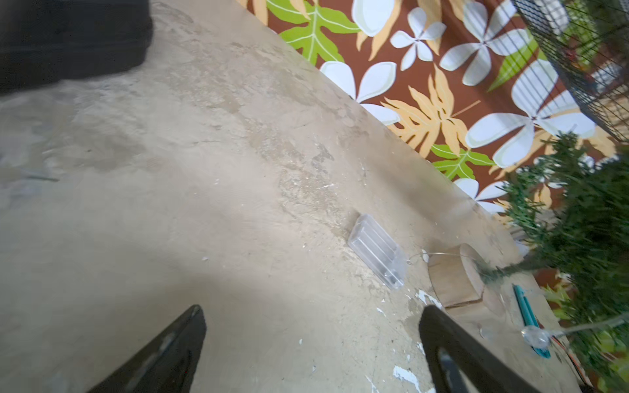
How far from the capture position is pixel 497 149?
0.585 m

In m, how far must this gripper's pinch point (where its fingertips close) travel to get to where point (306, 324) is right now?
0.103

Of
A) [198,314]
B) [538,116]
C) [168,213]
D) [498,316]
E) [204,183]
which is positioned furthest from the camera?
[538,116]

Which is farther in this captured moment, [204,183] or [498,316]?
[498,316]

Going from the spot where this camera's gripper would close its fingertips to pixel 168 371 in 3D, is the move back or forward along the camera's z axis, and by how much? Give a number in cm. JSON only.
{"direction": "back", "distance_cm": 2.1}

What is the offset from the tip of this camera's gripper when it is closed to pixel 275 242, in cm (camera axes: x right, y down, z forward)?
(-3.6, -0.8, 11.1)

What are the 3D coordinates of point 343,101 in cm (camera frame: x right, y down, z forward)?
(6.4, -18.6, 47.5)

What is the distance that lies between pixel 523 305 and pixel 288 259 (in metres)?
0.557

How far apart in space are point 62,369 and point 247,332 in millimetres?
90

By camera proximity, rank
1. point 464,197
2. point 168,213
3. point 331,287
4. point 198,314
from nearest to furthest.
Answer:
point 198,314, point 168,213, point 331,287, point 464,197

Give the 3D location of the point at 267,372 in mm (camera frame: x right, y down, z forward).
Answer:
(-32, 115, 152)

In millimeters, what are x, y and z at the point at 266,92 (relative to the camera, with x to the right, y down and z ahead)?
(-69, -139, 322)

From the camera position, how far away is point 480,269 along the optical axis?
1.002 feet

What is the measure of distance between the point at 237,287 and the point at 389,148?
430mm

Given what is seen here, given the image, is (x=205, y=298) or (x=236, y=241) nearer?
(x=205, y=298)

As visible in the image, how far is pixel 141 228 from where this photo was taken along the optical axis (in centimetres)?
15.1

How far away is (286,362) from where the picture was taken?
0.530 ft

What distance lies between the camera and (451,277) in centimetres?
29.7

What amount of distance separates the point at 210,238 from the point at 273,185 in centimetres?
8.7

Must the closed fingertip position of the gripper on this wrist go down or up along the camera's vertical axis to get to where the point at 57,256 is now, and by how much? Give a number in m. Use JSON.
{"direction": "up", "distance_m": 0.018}

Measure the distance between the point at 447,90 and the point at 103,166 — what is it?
23.88 inches

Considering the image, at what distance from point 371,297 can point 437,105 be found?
1.569ft

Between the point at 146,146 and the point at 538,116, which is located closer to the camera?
the point at 146,146

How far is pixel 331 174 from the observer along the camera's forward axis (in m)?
0.313

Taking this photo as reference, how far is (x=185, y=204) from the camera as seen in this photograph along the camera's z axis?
0.176 meters

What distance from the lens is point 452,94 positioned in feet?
1.659

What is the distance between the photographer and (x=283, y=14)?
0.439 metres
